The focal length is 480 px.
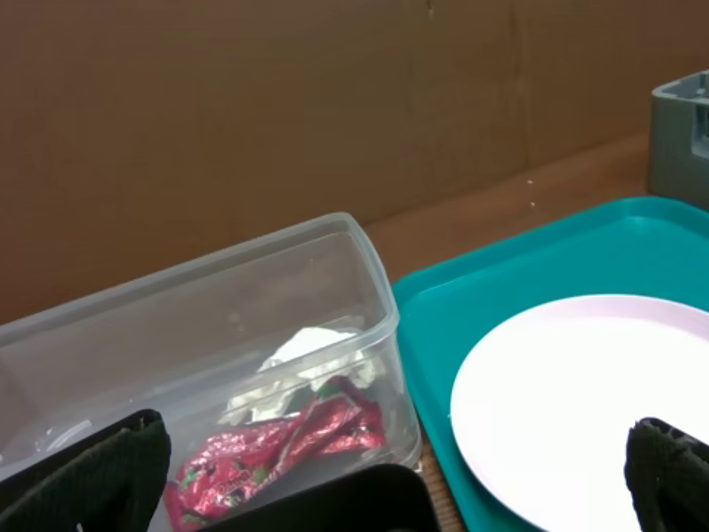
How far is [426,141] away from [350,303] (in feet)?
0.883

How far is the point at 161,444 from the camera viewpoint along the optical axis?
9.7 centimetres

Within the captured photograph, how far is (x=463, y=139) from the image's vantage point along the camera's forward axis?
0.602 metres

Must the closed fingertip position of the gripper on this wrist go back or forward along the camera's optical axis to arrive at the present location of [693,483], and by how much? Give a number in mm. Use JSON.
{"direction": "back", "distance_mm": 25}

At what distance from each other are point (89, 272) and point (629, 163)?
2.219 ft

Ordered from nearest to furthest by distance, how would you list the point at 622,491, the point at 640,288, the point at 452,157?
the point at 622,491
the point at 640,288
the point at 452,157

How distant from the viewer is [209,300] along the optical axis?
40.7cm

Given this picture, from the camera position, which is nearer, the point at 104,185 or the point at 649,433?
the point at 649,433

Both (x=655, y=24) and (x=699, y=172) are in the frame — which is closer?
(x=699, y=172)

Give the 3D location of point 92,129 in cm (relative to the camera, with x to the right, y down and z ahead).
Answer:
(-27.9, -14.6, 53.9)

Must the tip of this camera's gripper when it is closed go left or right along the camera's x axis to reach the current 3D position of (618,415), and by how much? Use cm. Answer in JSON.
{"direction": "right", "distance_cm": 14.4}

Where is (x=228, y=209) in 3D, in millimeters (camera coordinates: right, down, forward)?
(-151, -69, 598)

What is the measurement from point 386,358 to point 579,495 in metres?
0.119

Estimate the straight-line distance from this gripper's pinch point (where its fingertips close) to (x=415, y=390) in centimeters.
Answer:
25.4

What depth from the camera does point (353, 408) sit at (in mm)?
306

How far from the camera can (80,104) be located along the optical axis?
0.527m

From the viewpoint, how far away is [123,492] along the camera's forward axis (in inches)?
3.33

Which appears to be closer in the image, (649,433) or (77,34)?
(649,433)

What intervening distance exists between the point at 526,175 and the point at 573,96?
117mm

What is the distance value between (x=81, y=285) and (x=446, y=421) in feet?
1.647

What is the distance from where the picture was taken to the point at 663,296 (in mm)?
345

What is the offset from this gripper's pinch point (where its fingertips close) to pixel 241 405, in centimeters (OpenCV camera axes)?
(-7.5, 4.9, 19.9)

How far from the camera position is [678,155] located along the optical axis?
0.439 m

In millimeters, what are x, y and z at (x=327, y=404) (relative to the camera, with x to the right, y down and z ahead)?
(-16, 87, 304)

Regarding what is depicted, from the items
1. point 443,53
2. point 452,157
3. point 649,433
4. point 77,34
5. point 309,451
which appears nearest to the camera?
point 649,433

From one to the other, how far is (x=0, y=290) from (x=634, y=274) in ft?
2.253

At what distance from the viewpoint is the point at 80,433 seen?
41.8 cm
